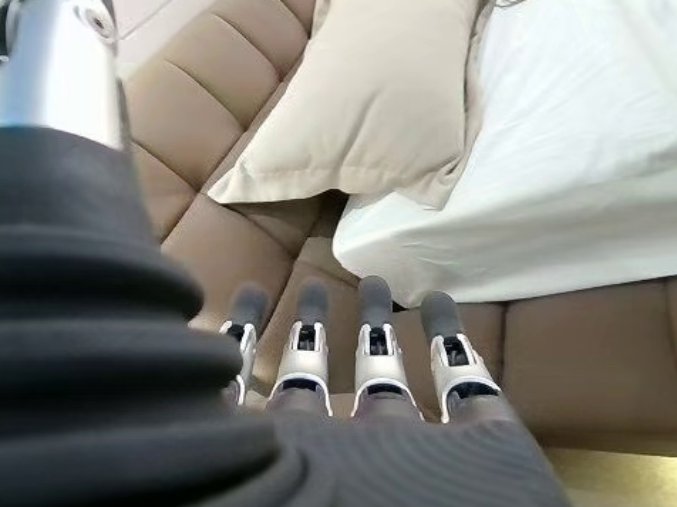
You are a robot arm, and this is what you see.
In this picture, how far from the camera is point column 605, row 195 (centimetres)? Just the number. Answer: 52.3
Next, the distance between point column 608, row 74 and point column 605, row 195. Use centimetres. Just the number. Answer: 15.4
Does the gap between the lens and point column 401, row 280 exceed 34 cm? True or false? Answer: true
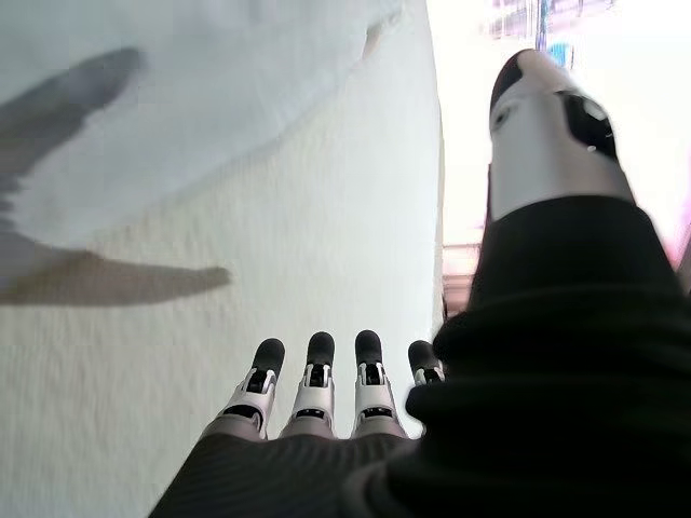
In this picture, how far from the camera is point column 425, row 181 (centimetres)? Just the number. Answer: 64.4
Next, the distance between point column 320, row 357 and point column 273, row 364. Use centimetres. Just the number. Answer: 1.9
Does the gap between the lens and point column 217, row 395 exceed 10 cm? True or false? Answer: true
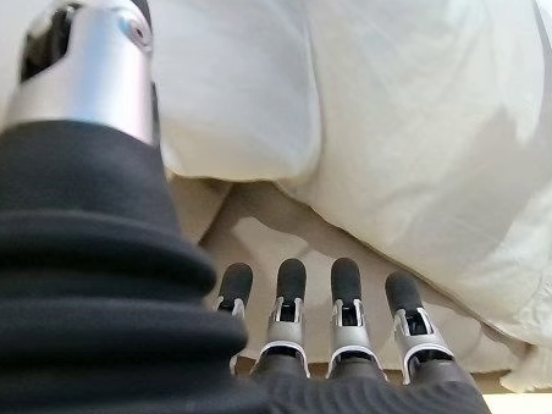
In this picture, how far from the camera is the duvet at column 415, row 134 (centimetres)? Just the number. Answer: 28.0
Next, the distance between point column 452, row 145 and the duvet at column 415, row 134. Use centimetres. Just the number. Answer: 3.4
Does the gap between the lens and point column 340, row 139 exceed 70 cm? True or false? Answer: false
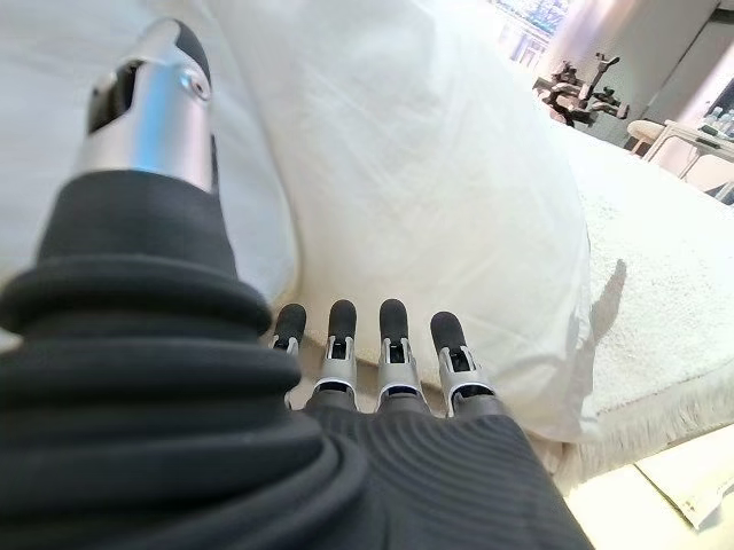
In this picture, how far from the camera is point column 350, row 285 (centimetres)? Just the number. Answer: 22.0
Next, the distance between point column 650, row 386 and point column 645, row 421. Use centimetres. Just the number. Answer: 3.6
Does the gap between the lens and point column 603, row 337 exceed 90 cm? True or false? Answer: false
